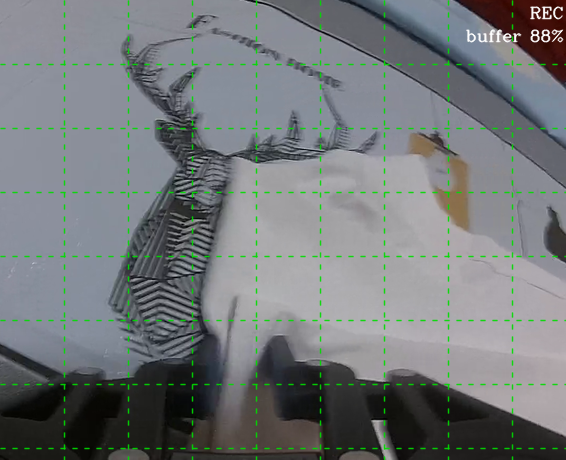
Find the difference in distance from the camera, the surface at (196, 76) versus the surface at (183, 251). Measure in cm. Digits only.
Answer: 5.8
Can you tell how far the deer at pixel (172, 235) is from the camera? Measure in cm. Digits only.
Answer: 18.8
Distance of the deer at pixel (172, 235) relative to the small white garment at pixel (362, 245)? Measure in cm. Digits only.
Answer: 9.8
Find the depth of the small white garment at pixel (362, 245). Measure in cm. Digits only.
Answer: 20.6
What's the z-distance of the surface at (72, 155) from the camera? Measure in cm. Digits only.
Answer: 18.8
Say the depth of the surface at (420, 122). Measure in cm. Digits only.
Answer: 31.0
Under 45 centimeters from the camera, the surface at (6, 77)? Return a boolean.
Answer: True
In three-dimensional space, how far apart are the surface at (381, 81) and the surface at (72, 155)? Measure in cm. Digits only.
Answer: 25.4
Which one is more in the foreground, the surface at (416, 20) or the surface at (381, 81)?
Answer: surface at (381, 81)
